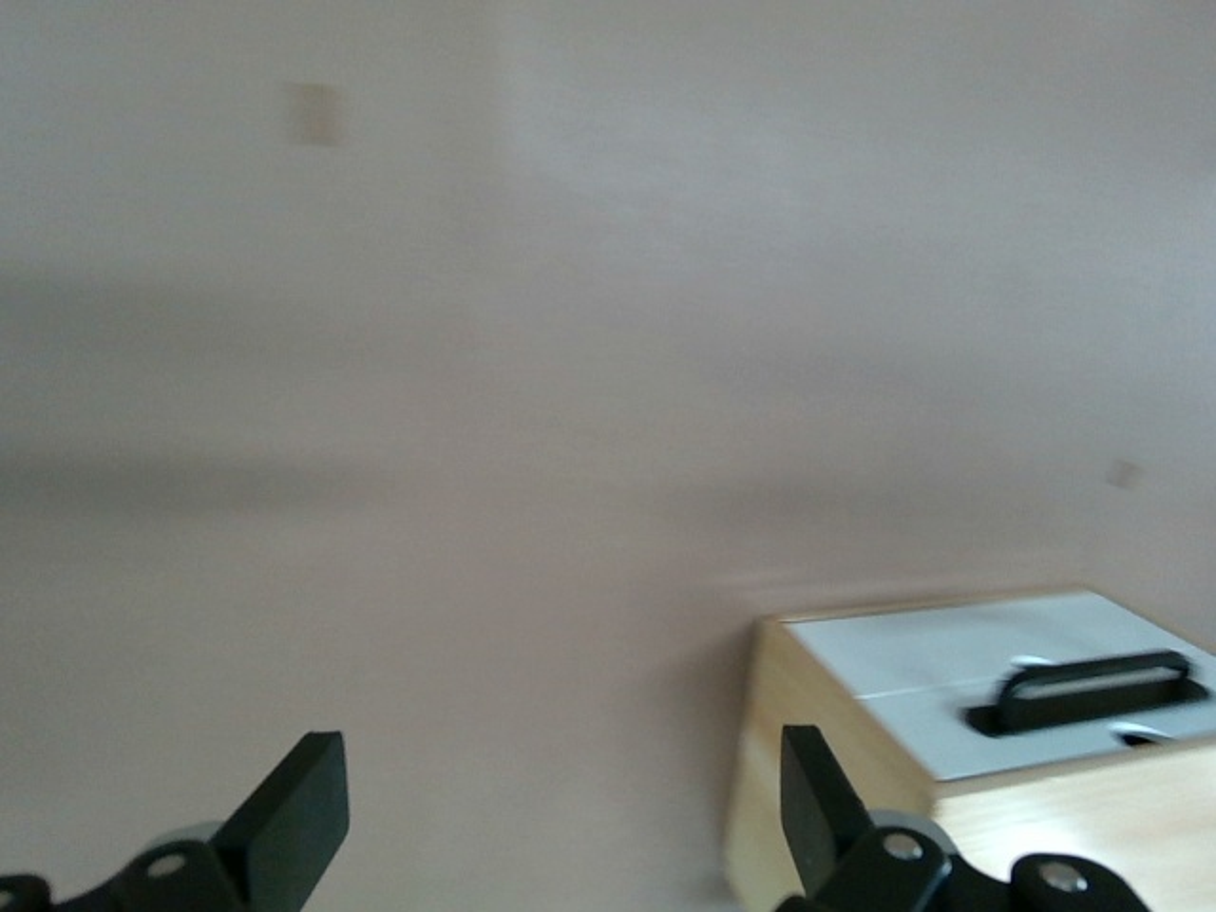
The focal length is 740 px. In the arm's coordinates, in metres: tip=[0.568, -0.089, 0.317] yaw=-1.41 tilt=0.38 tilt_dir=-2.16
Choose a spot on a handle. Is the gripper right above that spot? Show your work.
Handle: at (1078, 692)
Spot straight below the gripper: (452, 401)
Gap right in the image ≈ 0.366 m
Gap up in the image ≈ -0.187 m
Image right, in the arm's axes = (cos(yaw), sin(yaw)) = (cos(-1.41), sin(-1.41)) = (0.160, -0.987)
Image up, in the arm's axes = (-sin(yaw), cos(yaw)) = (0.987, 0.160)
Move = gap right × image right + gap up × image up = 0.366 × (0.160, -0.987) + (-0.187) × (0.987, 0.160) = (-0.126, -0.391) m
New position = tip + move = (0.568, -0.089) + (-0.126, -0.391) = (0.442, -0.480) m
Length of the move = √((-0.126)² + (-0.391)²) = 0.411 m
Lined up (within 0.02 m)? 0.411 ≥ 0.02, so no
